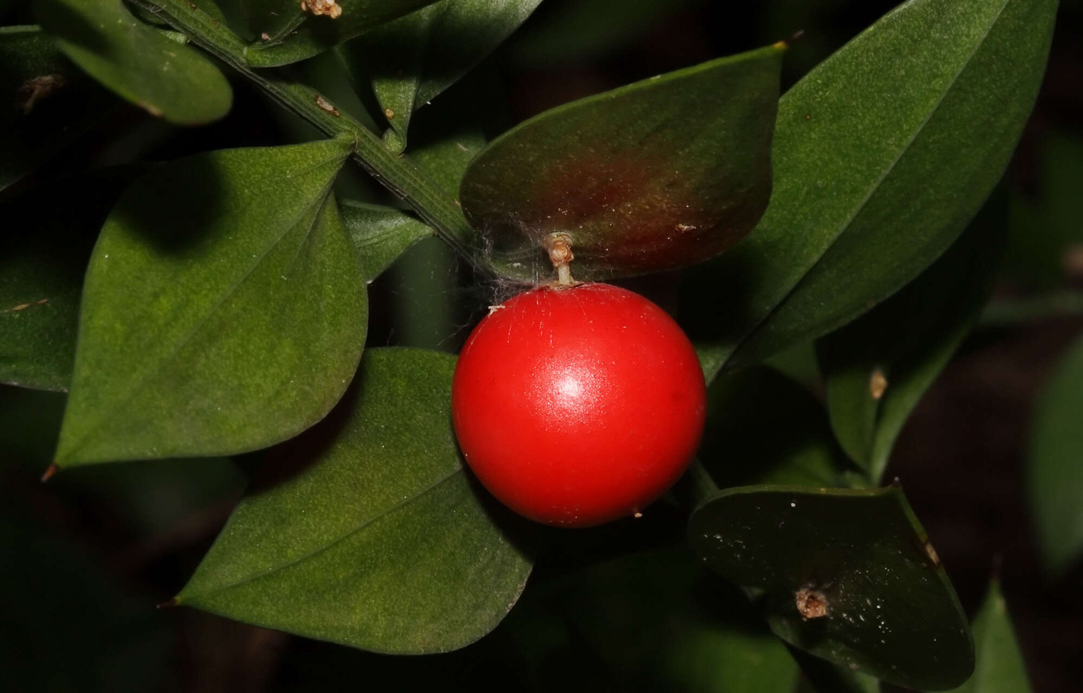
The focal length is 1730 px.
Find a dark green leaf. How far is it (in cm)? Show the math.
Location: (369, 528)
Edge pixels: (249, 622), (457, 453)
Span in the image = √((457 − 249)² + (622 − 453)²) = 268 px
True span ≈ 1.3 cm
Distance from the camera = focal length × true span ÷ span in the image = 1730 × 1.3 ÷ 268 = 8.4 cm
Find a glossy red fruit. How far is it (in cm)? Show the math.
Location: (577, 403)
Edge pixels: (451, 409), (705, 396)
Span in the image = √((705 − 451)² + (409 − 396)²) = 254 px
True span ≈ 1.1 cm
Distance from the camera = focal length × true span ÷ span in the image = 1730 × 1.1 ÷ 254 = 7.5 cm
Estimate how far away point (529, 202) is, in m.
0.08
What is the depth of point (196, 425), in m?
0.07
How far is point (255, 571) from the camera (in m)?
0.08
